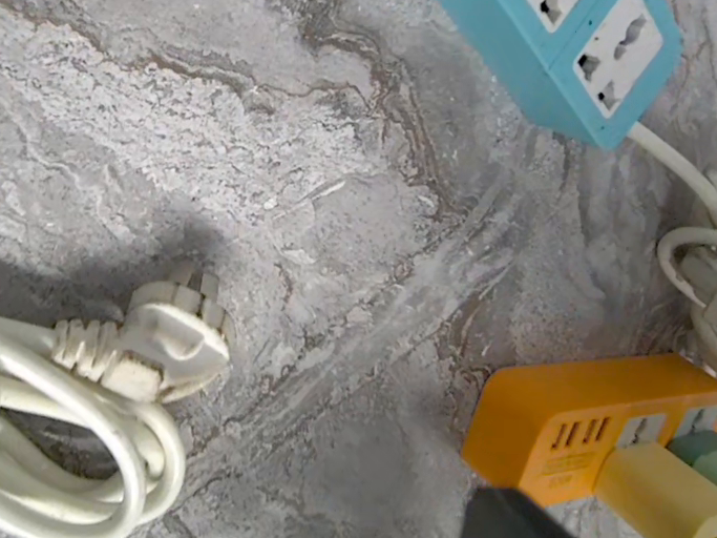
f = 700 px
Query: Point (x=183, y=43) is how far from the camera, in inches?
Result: I'd estimate 7.7 in.
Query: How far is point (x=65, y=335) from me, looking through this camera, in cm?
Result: I'd estimate 19.1 cm.
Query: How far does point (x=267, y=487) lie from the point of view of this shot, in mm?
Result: About 301 mm from the camera.
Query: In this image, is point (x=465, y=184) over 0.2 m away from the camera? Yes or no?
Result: yes
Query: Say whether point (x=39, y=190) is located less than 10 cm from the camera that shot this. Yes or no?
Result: no
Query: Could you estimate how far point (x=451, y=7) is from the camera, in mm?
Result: Maybe 246 mm.
